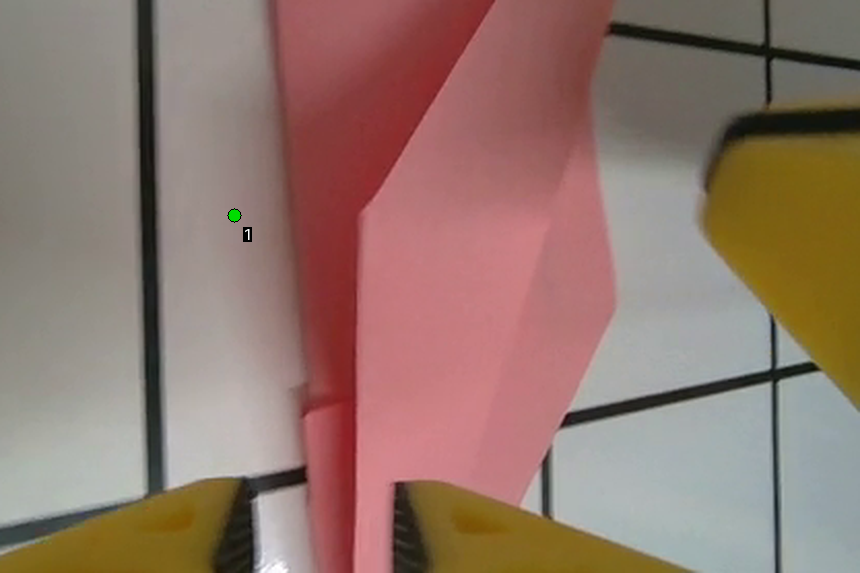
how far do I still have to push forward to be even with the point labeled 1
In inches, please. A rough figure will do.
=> 3 inches
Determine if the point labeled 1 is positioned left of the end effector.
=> yes
